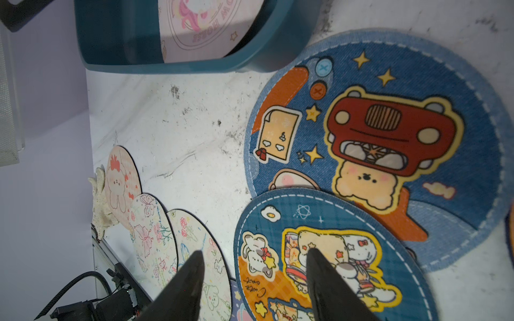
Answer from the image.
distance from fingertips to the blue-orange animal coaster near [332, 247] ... 10 centimetres.
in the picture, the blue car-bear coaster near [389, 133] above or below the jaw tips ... Above.
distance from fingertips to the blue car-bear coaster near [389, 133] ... 12 centimetres.
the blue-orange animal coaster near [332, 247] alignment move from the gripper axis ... Right by 7 centimetres, down by 5 centimetres.
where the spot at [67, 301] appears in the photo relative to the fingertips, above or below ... Below.
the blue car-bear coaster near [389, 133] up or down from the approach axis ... Up.
